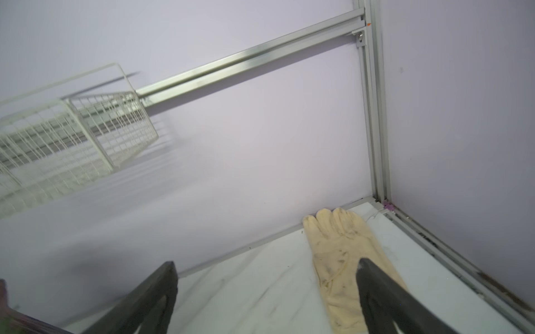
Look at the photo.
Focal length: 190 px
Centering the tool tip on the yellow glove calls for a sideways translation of 16.7 cm to the right.
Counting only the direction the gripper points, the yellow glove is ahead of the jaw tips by 23.0 cm.
